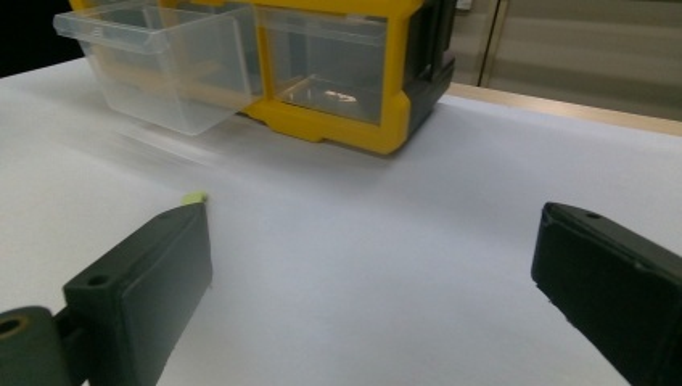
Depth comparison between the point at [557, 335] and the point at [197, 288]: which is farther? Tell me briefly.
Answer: The point at [557, 335] is the farther one.
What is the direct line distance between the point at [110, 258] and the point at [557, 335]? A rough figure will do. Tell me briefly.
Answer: It's about 185 millimetres.
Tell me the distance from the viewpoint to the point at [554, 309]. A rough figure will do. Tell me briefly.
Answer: 175 millimetres, roughly.
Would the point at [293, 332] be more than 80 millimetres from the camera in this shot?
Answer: yep
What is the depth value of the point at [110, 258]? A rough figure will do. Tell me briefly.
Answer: 65 millimetres from the camera.
